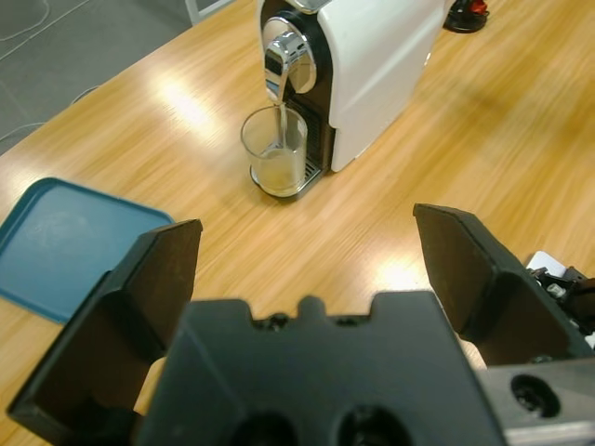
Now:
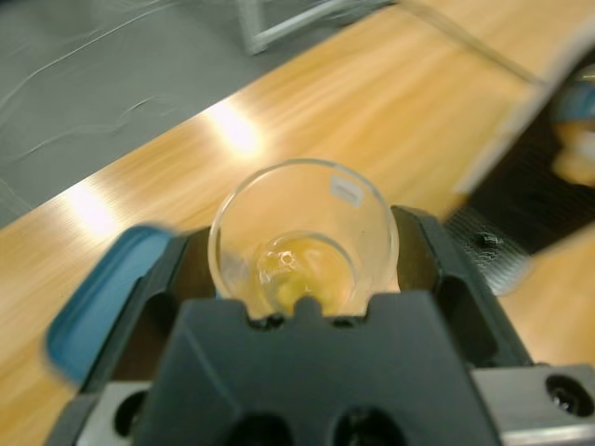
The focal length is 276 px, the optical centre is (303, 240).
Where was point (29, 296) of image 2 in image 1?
out of view
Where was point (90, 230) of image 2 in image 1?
[7, 191]
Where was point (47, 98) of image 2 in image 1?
out of view
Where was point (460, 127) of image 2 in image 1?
hidden
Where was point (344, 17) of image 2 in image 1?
out of view
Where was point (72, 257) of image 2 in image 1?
out of view
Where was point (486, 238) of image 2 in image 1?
hidden
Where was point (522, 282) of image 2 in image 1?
[319, 192]
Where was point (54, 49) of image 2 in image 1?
out of view
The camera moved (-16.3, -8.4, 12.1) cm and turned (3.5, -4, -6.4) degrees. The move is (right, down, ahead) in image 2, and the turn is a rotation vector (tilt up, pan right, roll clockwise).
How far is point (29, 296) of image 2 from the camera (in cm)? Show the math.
Same point in image 1: out of view, so can't triangulate
Depth ≈ 27.9 cm
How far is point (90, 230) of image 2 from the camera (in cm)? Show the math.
Same point in image 1: (7, 191)
Lens distortion: too large to triangulate
Depth ≈ 30.9 cm
